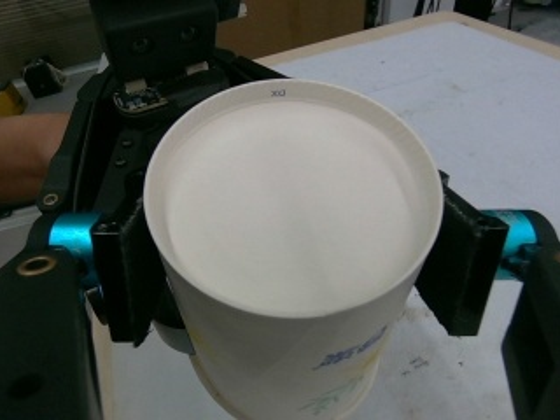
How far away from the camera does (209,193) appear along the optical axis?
8.2 cm

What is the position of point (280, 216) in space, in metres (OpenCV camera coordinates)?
(0.000, 0.001, 0.079)

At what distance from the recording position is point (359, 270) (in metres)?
0.07

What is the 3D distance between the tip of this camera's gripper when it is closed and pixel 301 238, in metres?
0.04

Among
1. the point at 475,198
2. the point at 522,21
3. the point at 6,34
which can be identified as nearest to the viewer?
the point at 475,198

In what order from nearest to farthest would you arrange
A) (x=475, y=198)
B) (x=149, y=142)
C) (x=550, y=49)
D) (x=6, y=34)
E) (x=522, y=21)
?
(x=149, y=142) → (x=475, y=198) → (x=550, y=49) → (x=6, y=34) → (x=522, y=21)

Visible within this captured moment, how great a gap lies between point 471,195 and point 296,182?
254mm

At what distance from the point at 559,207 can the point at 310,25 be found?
1.70 m

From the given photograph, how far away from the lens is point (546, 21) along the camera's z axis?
7.036 feet

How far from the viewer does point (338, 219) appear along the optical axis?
0.258ft

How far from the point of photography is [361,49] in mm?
515

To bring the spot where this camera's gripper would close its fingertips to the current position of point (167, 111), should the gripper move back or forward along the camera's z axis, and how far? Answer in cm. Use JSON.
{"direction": "forward", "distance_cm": 3.8}

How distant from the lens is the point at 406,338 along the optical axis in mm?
217

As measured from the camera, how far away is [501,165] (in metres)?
0.32

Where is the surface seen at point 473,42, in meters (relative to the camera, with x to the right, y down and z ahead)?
(0.244, -0.212, 0.498)

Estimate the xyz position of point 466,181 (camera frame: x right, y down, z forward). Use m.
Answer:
(0.145, -0.023, 0.308)

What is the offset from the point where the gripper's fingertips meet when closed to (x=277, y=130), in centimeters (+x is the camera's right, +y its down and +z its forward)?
(-0.1, -2.7, -2.1)

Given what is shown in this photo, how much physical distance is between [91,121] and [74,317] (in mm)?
111

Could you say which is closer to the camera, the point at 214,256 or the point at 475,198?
the point at 214,256

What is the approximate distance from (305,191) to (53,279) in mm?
51

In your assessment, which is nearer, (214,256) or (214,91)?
(214,256)

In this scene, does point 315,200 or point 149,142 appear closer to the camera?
point 315,200

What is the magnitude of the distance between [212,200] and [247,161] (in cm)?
1.3

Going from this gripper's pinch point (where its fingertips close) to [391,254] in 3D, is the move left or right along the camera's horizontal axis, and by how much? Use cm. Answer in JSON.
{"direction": "right", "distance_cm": 2.1}

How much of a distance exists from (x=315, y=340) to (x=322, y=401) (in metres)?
0.04

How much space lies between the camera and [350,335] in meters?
0.07

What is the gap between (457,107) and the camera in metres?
0.39
